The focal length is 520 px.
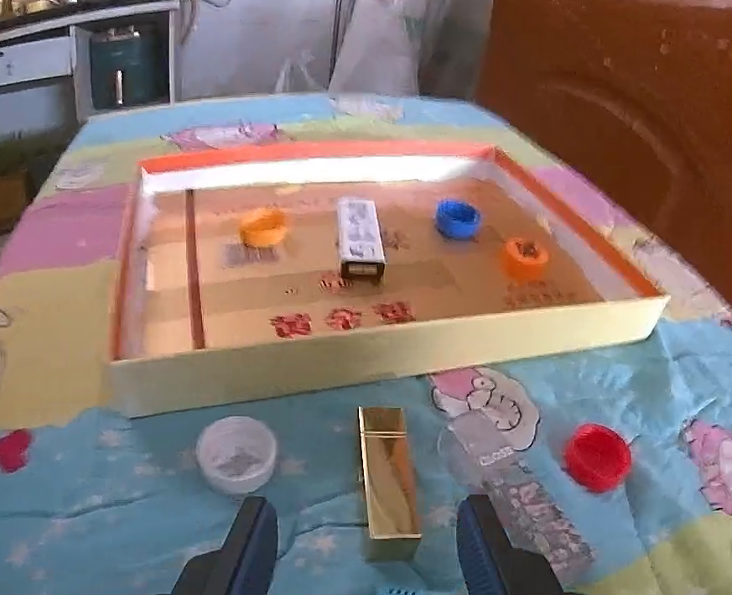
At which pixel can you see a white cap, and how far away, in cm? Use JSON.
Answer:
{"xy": [238, 455], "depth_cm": 18.5}

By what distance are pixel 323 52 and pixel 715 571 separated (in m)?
2.153

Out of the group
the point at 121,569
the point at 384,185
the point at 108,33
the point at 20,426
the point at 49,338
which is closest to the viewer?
the point at 121,569

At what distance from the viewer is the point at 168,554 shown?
6.09 inches

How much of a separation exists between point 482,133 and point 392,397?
0.468m

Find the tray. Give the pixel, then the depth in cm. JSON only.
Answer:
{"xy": [376, 365], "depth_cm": 22.9}

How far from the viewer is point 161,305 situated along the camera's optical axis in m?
0.263

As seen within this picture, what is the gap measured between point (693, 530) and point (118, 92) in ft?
6.046

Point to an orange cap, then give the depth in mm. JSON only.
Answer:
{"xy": [265, 227], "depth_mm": 310}

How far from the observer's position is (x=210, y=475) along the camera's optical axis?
176 millimetres

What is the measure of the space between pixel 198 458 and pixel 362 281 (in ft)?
0.485

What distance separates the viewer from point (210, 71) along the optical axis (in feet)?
6.123

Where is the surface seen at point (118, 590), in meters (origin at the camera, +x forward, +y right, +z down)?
(0.139, -0.086, 0.096)

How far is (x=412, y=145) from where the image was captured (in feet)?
1.364

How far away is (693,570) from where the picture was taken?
0.531 feet

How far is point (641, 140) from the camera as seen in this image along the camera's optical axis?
0.702 m

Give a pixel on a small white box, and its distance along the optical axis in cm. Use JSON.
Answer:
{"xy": [361, 239], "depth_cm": 30.6}

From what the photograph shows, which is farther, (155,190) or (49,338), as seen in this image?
(155,190)

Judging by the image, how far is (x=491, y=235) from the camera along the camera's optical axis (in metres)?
0.352

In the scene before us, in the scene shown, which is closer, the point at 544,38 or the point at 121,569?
the point at 121,569

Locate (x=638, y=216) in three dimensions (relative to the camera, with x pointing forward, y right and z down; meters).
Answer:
(0.732, 0.428, -0.141)

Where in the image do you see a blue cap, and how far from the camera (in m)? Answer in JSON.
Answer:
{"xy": [458, 220], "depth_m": 0.356}
